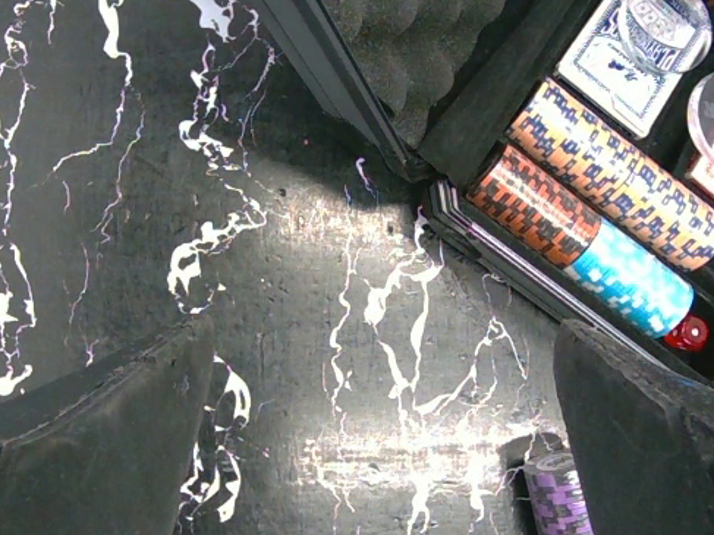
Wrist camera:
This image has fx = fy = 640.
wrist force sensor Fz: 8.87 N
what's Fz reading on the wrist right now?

8.87 N

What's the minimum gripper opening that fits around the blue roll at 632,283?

My estimate is 3.6 cm.

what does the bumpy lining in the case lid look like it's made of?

It looks like grey egg-crate foam.

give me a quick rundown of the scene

An open black case with rows of orange, red-brown and light blue poker chips and a deck of cards sits at the upper right on a black surface with white marble-like veins. A purple stack of chips is near the right gripper finger at the bottom. The two dark gripper fingers come in from the lower left and lower right.

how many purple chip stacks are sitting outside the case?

There is one purple stack outside the case, near the bottom right.

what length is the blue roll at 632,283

Roughly 6.6 cm.

